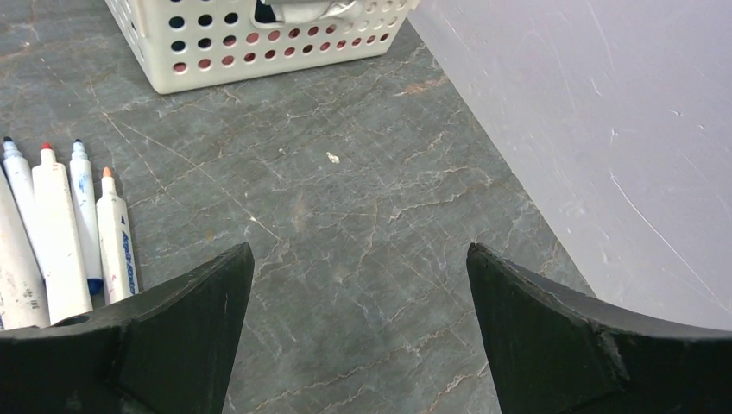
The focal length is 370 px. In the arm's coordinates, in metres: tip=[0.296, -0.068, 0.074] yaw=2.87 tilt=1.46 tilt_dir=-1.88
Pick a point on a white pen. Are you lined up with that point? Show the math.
White pen: pixel (69, 299)
Going straight down, the gripper lands at: (322, 300)
Gap right in the image ≈ -0.106 m
Gap up in the image ≈ -0.019 m
Image right, in the arm's axes = (cos(yaw), sin(yaw)) = (cos(2.87), sin(2.87)) = (-0.963, 0.268)
Image up, in the arm's axes = (-sin(yaw), cos(yaw)) = (-0.268, -0.963)
Move = gap right × image right + gap up × image up = -0.106 × (-0.963, 0.268) + (-0.019) × (-0.268, -0.963) = (0.107, -0.010) m
Target = tip + move = (0.296, -0.068) + (0.107, -0.010) = (0.403, -0.078) m
Length of the move = √(0.107² + (-0.010)²) = 0.107 m
Lined up (within 0.02 m)? 0.107 ≥ 0.02, so no
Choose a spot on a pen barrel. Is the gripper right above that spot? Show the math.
Pen barrel: pixel (115, 236)
Going straight down, the gripper lands at: (322, 300)
Gap right in the image ≈ -0.103 m
Gap up in the image ≈ 0.015 m
Image right, in the arm's axes = (cos(yaw), sin(yaw)) = (cos(2.87), sin(2.87)) = (-0.963, 0.268)
Image up, in the arm's axes = (-sin(yaw), cos(yaw)) = (-0.268, -0.963)
Move = gap right × image right + gap up × image up = -0.103 × (-0.963, 0.268) + 0.015 × (-0.268, -0.963) = (0.095, -0.042) m
Target = tip + move = (0.296, -0.068) + (0.095, -0.042) = (0.391, -0.110) m
Length of the move = √(0.095² + (-0.042)²) = 0.104 m
Lined up (within 0.02 m)? 0.104 ≥ 0.02, so no
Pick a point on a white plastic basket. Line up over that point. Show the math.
White plastic basket: pixel (199, 42)
Going straight down, the gripper lands at: (322, 300)
Gap right in the image ≈ -0.090 m
Gap up in the image ≈ 0.130 m
Image right, in the arm's axes = (cos(yaw), sin(yaw)) = (cos(2.87), sin(2.87)) = (-0.963, 0.268)
Image up, in the arm's axes = (-sin(yaw), cos(yaw)) = (-0.268, -0.963)
Move = gap right × image right + gap up × image up = -0.090 × (-0.963, 0.268) + 0.130 × (-0.268, -0.963) = (0.052, -0.149) m
Target = tip + move = (0.296, -0.068) + (0.052, -0.149) = (0.348, -0.217) m
Length of the move = √(0.052² + (-0.149)²) = 0.158 m
Lined up already (within 0.02 m)? 0.158 ≥ 0.02, so no
